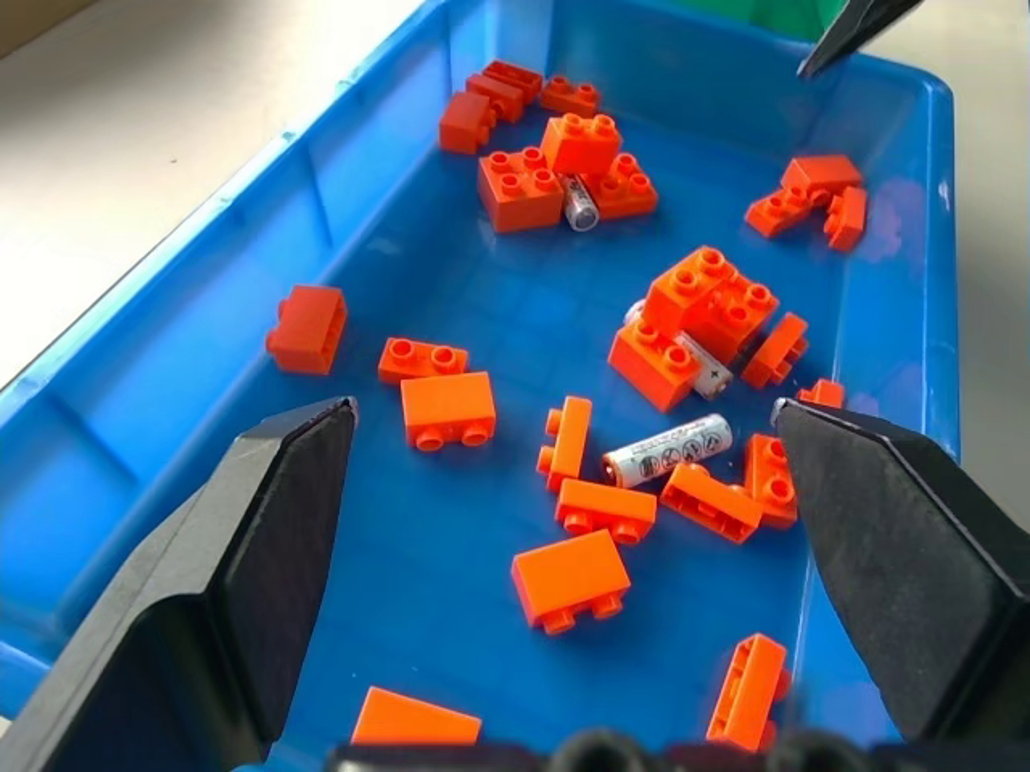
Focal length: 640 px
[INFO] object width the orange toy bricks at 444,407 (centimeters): 2.9
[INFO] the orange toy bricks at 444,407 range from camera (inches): 8.2
